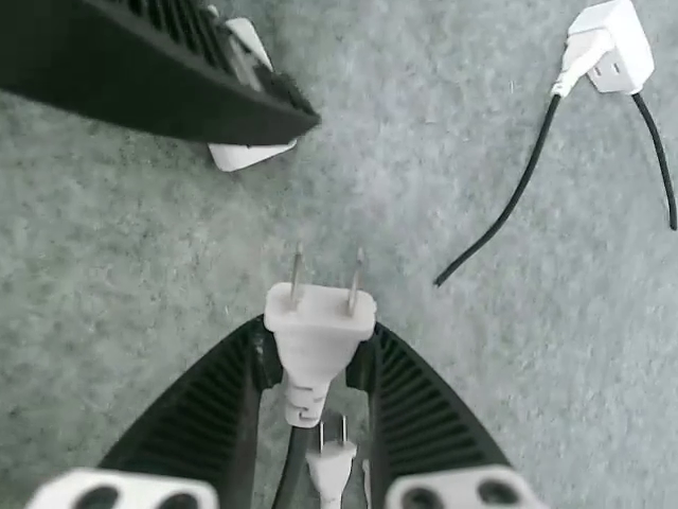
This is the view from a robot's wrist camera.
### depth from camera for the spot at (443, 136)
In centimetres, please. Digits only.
24.8

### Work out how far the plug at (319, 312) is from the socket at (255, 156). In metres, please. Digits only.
0.095

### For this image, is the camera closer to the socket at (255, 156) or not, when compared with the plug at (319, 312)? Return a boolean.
false

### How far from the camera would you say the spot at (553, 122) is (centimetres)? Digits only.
28.7

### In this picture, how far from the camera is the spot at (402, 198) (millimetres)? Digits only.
241

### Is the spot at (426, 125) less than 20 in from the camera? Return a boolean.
true

